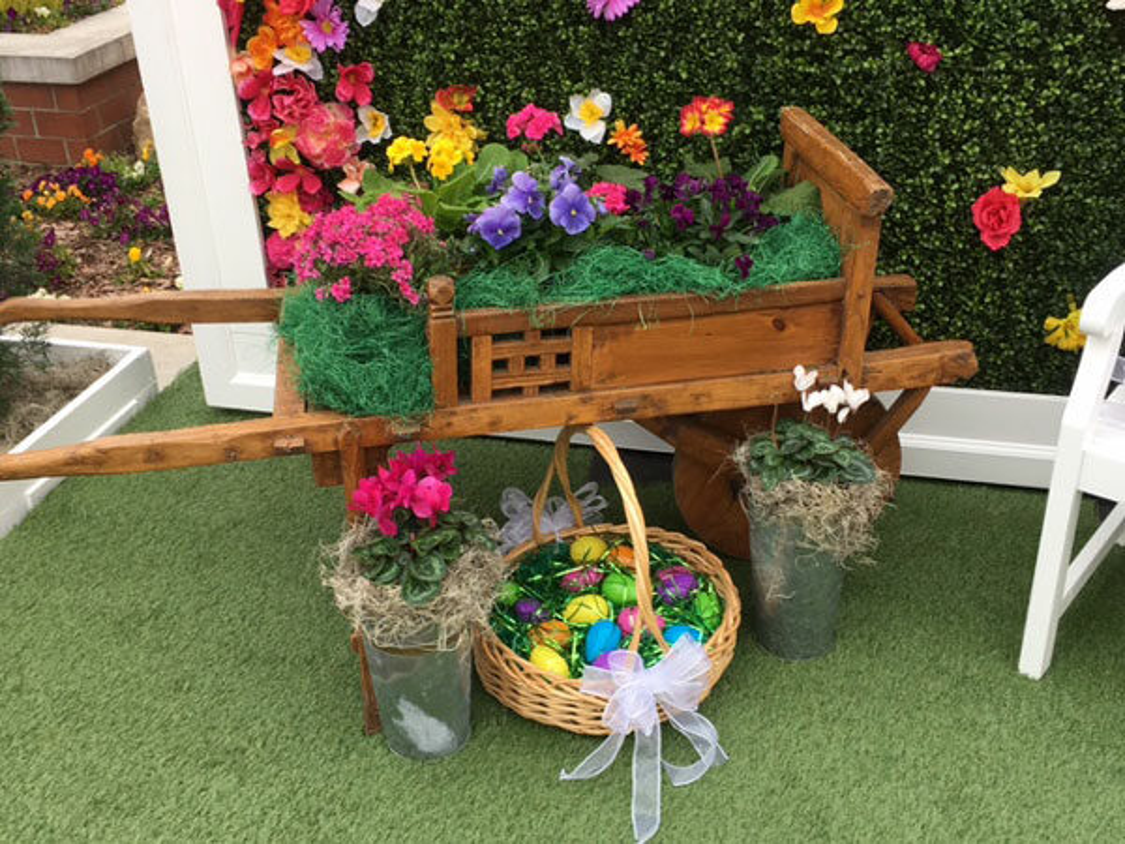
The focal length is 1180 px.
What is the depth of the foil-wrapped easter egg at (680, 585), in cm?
260.7
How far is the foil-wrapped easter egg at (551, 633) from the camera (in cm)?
246.7
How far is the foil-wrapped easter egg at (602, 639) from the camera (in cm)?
241.4
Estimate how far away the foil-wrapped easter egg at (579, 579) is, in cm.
261.7
